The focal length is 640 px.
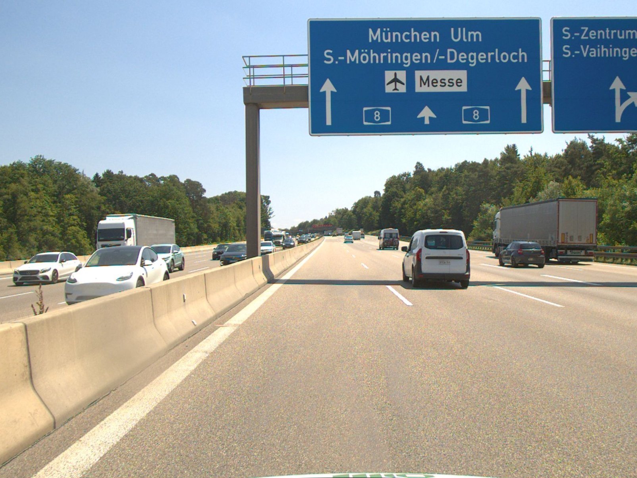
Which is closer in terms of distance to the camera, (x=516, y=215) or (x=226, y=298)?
(x=226, y=298)

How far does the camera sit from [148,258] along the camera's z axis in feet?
69.8

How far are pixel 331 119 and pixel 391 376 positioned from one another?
18.3 metres

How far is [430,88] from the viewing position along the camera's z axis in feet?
80.1

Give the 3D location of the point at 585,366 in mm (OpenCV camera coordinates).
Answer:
(3236, 1475, 7673)

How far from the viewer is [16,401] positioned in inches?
189

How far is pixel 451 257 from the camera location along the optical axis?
61.4 ft

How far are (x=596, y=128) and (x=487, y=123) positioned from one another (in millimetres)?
4254

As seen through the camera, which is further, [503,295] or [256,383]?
[503,295]

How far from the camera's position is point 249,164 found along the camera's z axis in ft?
81.6

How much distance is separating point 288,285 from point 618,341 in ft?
39.2

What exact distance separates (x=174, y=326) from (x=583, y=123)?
20090 mm

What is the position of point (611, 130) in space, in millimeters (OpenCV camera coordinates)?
(11302, -4010, 24271)

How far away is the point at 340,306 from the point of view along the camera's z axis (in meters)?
14.2

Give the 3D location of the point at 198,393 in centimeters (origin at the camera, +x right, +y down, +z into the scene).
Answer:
(-117, 143, 634)

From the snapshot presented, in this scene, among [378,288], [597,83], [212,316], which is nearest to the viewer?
[212,316]

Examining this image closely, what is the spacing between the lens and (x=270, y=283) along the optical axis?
68.3 ft

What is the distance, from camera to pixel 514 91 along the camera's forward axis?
2432 centimetres

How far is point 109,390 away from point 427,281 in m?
14.1

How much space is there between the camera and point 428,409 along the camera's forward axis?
5.67 meters

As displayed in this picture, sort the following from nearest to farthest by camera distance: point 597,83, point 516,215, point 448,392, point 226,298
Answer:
1. point 448,392
2. point 226,298
3. point 597,83
4. point 516,215

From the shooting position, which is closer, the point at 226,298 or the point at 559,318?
the point at 559,318

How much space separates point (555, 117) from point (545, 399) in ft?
66.8
